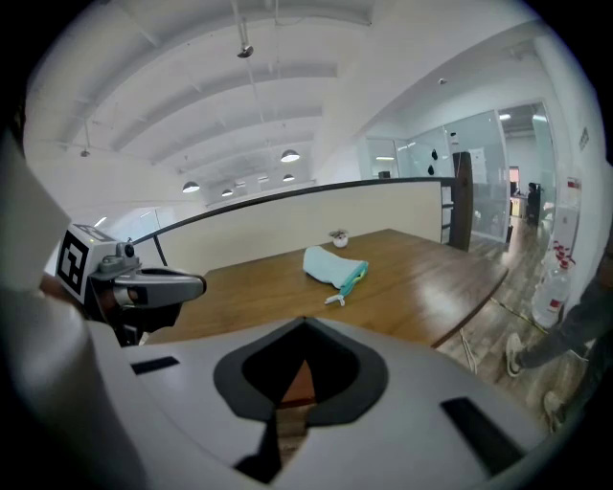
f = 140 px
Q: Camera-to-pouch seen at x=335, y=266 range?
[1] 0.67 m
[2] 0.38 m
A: 2
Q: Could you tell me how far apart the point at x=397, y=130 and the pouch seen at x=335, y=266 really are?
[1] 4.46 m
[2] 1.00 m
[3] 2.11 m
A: 1
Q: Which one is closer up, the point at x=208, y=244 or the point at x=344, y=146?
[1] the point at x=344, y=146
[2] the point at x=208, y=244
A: 2
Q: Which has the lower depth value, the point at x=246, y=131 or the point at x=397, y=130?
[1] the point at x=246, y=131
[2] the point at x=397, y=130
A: 2
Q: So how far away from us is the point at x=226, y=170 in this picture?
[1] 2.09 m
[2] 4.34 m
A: 2
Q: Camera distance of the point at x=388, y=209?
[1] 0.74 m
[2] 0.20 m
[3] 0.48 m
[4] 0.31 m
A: 1
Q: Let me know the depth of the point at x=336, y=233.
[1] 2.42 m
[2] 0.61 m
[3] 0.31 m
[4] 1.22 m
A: 2
